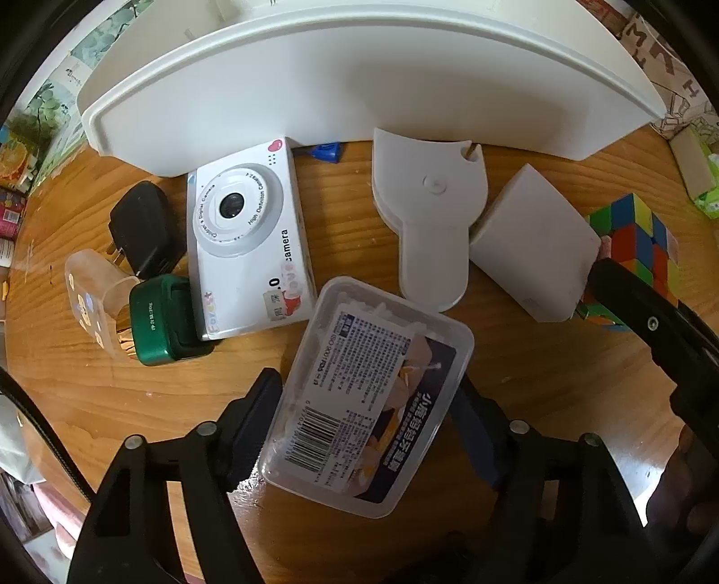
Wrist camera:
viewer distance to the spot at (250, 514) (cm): 11
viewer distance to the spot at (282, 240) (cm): 10
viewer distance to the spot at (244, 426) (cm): 7
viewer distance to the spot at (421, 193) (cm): 10
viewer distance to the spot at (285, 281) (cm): 10
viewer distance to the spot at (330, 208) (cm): 13
